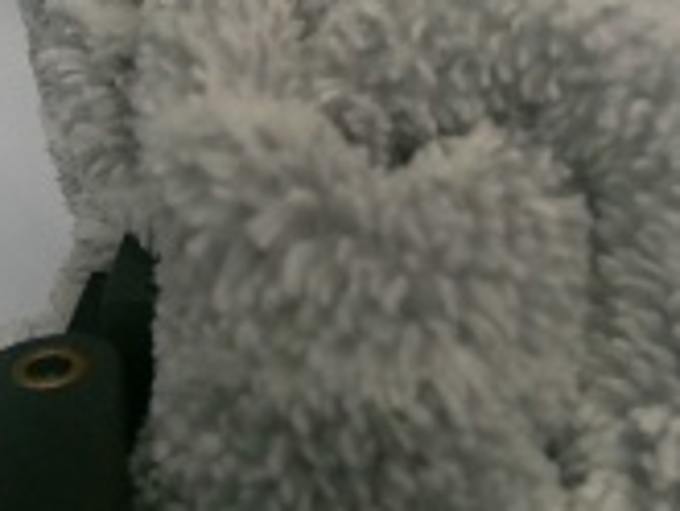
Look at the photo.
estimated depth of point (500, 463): 63 mm
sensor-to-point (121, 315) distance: 82 mm
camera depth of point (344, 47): 67 mm
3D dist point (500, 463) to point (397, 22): 32 mm
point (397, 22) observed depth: 66 mm
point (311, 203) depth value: 62 mm
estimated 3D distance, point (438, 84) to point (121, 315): 36 mm
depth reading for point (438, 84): 66 mm
